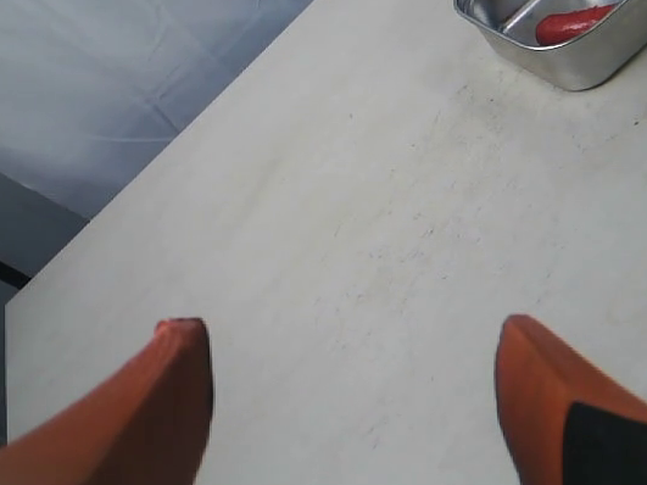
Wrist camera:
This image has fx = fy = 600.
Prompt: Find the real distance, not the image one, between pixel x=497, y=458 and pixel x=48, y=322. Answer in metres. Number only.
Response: 0.593

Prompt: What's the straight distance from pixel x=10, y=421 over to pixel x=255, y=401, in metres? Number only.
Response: 0.357

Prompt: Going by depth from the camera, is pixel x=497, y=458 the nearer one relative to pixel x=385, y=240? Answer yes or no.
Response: yes

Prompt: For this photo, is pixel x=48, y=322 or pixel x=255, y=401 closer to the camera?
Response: pixel x=255, y=401

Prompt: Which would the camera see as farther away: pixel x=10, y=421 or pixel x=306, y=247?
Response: pixel x=10, y=421

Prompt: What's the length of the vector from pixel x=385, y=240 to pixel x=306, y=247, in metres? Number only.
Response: 0.086

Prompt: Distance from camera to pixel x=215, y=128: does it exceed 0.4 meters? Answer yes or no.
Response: yes

